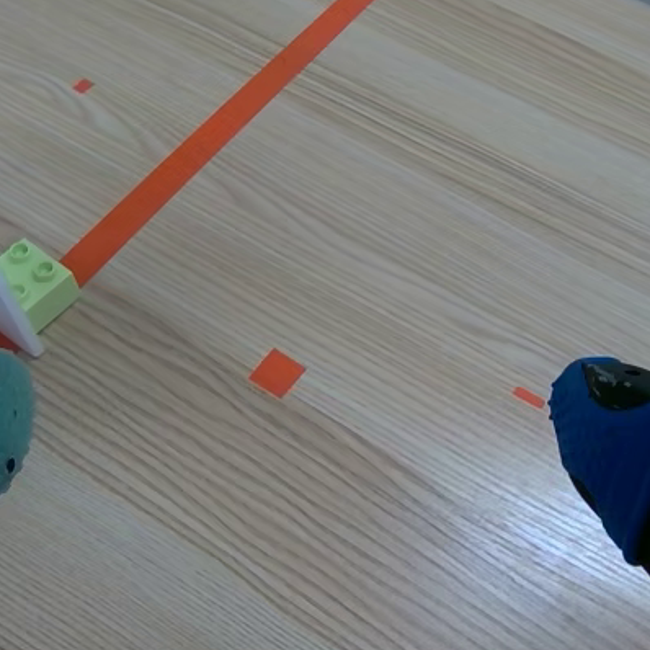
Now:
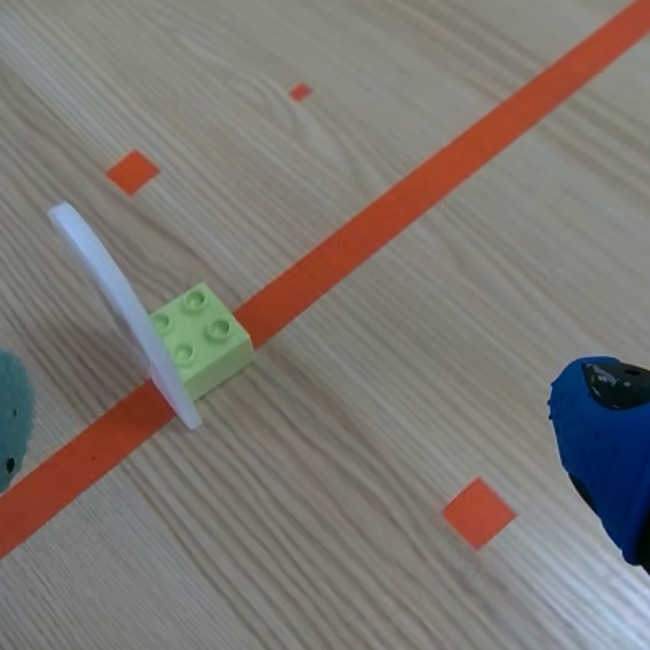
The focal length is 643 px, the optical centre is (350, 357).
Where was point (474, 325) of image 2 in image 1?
[254, 243]
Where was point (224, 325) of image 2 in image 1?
[48, 266]
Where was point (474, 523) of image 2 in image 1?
[275, 380]
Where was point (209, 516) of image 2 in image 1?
[64, 418]
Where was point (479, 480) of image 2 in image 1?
[274, 350]
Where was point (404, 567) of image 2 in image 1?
[227, 421]
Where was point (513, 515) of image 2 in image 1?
[304, 369]
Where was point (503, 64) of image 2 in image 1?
[250, 48]
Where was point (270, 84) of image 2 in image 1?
[55, 82]
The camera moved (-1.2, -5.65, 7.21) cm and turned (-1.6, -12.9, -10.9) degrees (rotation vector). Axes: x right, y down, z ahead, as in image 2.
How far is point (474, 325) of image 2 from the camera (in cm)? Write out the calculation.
Same point in image 1: (254, 243)
Lens distortion: small
Without the rotation = (254, 243) rotated by (1.6, 12.9, 10.9) degrees = (424, 223)
Shift in y = 223 - 325 = -102 px
Pixels from centre = 223 - 357 = -134 px
Depth = (focal length * move down - pixels from centre * move ahead) / shift = (643 * (-5.65) - (-134) * 7.21) / (-102) = (-3632.95 - (-966.14)) / (-102) = -2666.81 / (-102) = 26.1 cm
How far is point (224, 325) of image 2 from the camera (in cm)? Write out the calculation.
Same point in image 1: (48, 266)
Lens distortion: small
Without the rotation = (48, 266) rotated by (1.6, 12.9, 10.9) degrees = (231, 216)
Shift in y = 216 - 325 = -109 px
Pixels from centre = 216 - 357 = -141 px
Depth = (focal length * move down - pixels from centre * move ahead) / shift = (643 * (-5.65) - (-141) * 7.21) / (-109) = (-3632.95 - (-1016.61)) / (-109) = -2616.34 / (-109) = 24.0 cm
